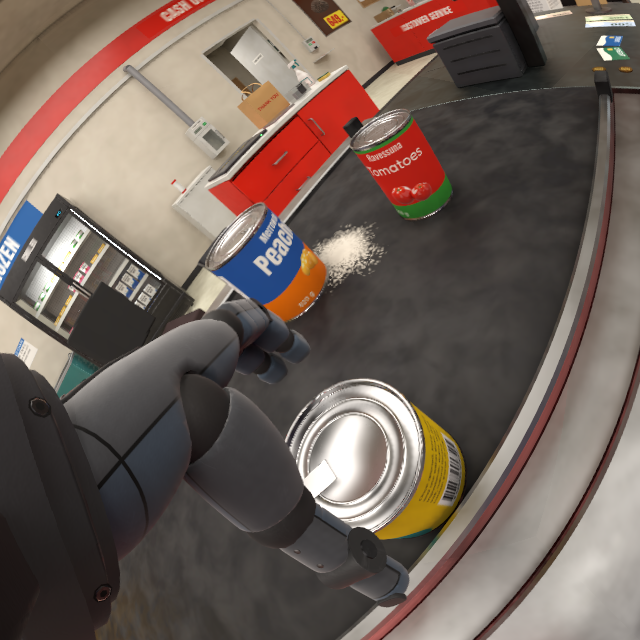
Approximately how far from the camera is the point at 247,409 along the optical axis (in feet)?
0.241

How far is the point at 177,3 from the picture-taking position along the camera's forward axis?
2.512 meters

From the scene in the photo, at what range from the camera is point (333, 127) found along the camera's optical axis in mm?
1932

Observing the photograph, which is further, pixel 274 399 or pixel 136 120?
pixel 136 120

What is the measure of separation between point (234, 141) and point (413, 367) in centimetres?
440.7

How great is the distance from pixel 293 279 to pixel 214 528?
293mm

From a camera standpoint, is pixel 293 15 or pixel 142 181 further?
pixel 293 15

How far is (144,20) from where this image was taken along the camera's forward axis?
240.1 cm

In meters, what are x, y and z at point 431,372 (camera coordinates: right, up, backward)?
(0.087, -0.041, -0.236)

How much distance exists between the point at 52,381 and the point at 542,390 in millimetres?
4718

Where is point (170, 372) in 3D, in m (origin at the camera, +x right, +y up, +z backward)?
(-0.034, -0.012, -0.066)

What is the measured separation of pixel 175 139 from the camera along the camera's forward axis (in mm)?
3287

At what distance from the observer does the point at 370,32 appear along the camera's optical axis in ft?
13.888

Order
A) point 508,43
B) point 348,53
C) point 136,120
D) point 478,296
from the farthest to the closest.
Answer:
point 348,53, point 136,120, point 508,43, point 478,296

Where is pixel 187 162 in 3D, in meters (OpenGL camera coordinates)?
(-1.677, 1.994, -3.470)

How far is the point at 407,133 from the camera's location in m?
0.269

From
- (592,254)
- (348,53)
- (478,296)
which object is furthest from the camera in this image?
(348,53)

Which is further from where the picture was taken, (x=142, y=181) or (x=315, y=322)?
(x=142, y=181)

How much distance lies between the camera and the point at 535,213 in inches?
9.51

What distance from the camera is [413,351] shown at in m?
0.258

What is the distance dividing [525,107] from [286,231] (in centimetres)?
40.0

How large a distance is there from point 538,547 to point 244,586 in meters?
0.246

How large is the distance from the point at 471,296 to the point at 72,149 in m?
4.332
